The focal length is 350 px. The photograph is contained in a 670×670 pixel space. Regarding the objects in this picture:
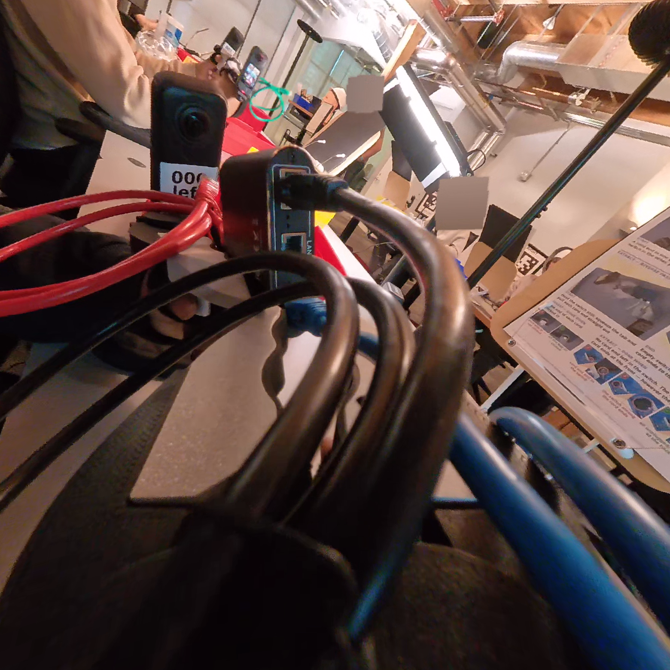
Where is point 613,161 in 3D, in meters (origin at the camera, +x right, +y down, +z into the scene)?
(3.326, -2.099, 4.426)

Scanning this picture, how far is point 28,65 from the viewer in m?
0.696

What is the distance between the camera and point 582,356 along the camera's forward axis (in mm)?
538

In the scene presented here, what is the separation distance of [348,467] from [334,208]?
0.276 feet

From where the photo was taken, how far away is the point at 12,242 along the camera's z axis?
264 millimetres

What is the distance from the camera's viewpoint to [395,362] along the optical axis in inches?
2.66

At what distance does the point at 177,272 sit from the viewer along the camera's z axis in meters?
0.160

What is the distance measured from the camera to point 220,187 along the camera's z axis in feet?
0.482

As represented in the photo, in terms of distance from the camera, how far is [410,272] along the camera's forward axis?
8.838 ft

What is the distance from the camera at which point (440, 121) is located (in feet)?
2.732

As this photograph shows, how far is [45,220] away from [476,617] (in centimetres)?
38.5

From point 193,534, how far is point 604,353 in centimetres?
62.0

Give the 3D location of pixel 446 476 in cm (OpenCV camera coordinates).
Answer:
(2.1, 2.8, 7.0)

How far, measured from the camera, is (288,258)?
10.5 centimetres

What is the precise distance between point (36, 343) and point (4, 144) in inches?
35.14

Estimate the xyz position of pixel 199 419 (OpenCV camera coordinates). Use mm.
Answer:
(-32, 19, 77)
